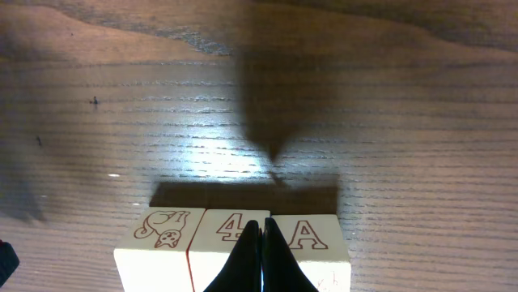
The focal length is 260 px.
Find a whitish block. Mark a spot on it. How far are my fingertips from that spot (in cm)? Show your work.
Where the fingertips would meet: pixel (256, 241), depth ≈ 9.5 cm
Whitish block: pixel (150, 254), depth ≈ 10.1 cm
Forward = object depth − fingertip depth = 10.1 − 9.5 = 0.6 cm
Right of the fingertips ≈ -4.1 cm
Down from the fingertips ≈ 0.7 cm
Straight-line distance = √(forward² + right² + down²) = √(0.6² + (-4.1)² + 0.7²) = 4.2 cm
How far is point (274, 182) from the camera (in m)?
0.117
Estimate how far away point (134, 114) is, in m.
0.113
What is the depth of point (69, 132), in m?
0.119
